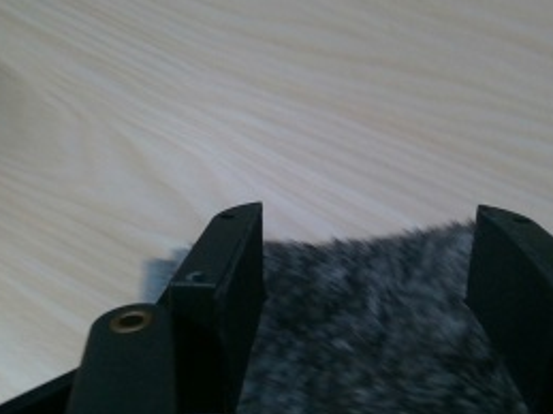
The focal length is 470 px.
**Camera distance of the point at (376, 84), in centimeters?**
Approximately 21.7 cm.

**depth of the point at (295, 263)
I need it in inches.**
Approximately 6.6 in.

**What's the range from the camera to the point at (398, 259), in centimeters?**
Approximately 16.7 cm.

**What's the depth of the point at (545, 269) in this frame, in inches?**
Approximately 2.8 in.

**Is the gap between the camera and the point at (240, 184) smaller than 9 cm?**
No.

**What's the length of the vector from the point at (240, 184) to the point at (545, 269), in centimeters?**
Approximately 13.3 cm.

